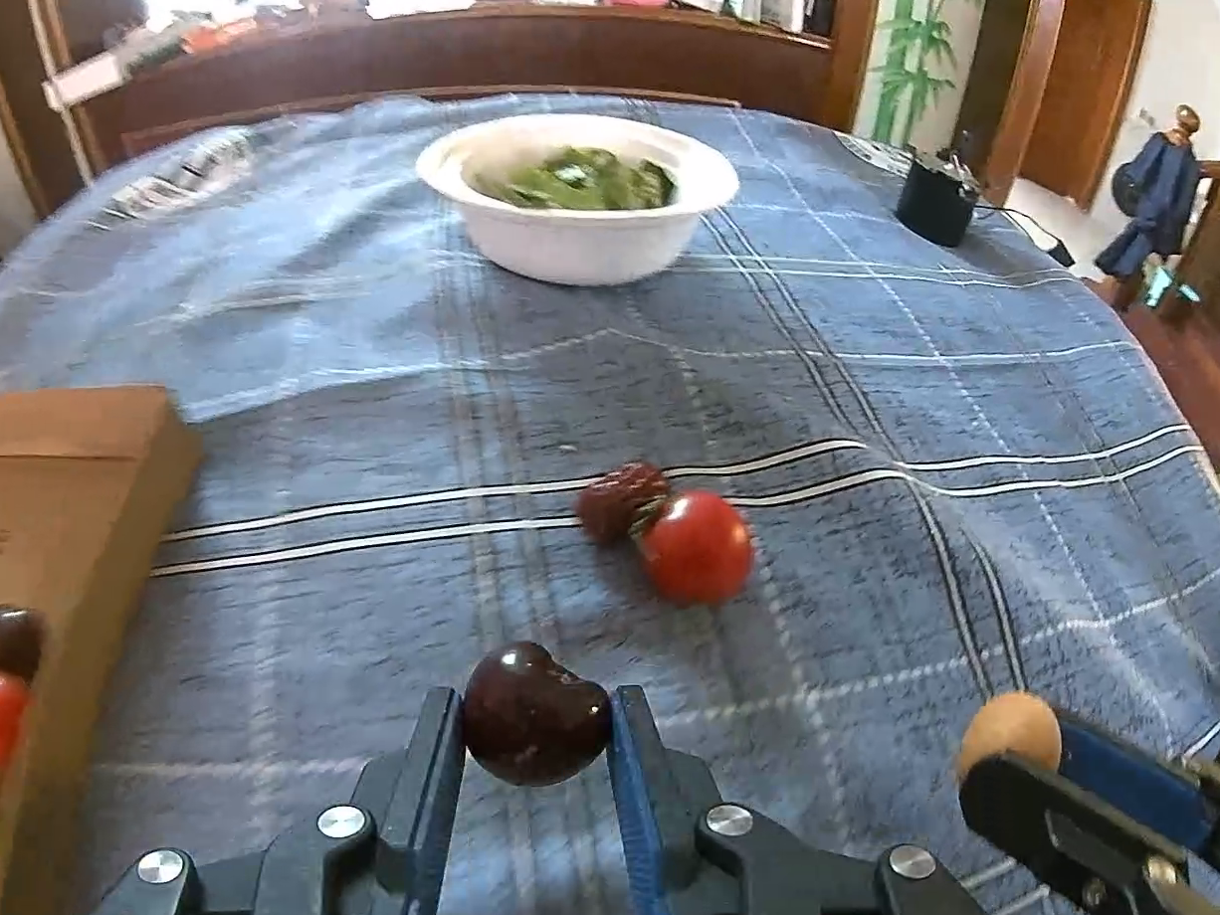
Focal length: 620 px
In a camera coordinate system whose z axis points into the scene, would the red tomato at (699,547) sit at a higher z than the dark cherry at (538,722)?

yes

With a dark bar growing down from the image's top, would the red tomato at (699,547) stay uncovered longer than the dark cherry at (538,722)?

no

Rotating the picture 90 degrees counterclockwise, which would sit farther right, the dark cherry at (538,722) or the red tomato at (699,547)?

the dark cherry

